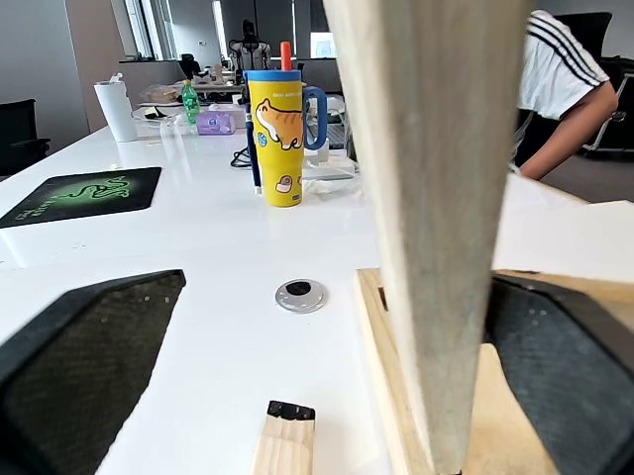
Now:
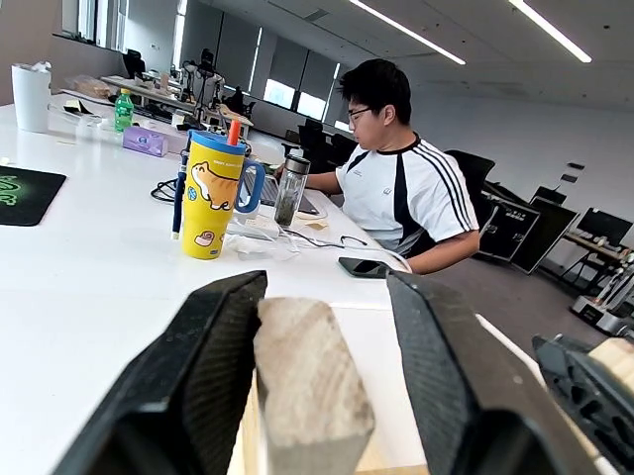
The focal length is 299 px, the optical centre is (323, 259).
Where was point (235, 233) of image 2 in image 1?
[311, 178]
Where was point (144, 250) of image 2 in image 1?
[236, 209]
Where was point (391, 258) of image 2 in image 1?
hidden
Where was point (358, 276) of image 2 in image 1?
hidden
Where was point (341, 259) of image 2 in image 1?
hidden
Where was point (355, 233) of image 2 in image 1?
hidden
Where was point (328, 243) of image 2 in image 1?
hidden
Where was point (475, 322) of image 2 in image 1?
on the gripper
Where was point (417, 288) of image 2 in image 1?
on the gripper
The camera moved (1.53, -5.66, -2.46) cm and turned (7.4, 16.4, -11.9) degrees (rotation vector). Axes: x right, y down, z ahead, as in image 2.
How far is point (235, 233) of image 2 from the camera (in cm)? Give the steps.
In image 1: (311, 178)
Lens distortion: small
Corrected for the turn = (311, 178) rotated by (-7.4, -16.4, 11.9) degrees = (238, 206)
Parallax in y = 206 - 233 = -27 px
Pixels from centre = 206 - 259 = -53 px
Depth = (focal length · move down - pixels from centre · move ahead) / parallax = (299 · (-5.66) - (-53) · (-2.46)) / (-27) = (-1692.34 - 130.38) / (-27) = -1822.72 / (-27) = 67.5 cm
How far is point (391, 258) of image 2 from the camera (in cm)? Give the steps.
In image 1: hidden, so can't triangulate
Estimated depth ≈ 87.9 cm
